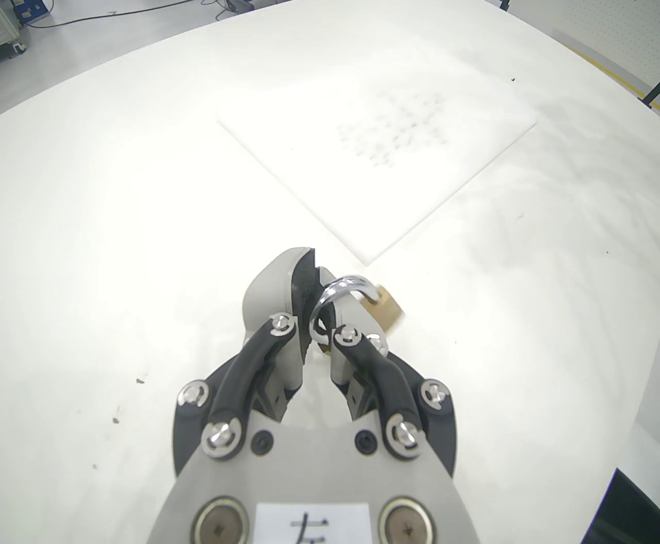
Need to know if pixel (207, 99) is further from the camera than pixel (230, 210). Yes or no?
yes
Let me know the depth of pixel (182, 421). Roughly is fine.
68 millimeters
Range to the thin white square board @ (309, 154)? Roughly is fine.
217 millimeters
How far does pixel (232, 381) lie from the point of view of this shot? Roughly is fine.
71 millimeters
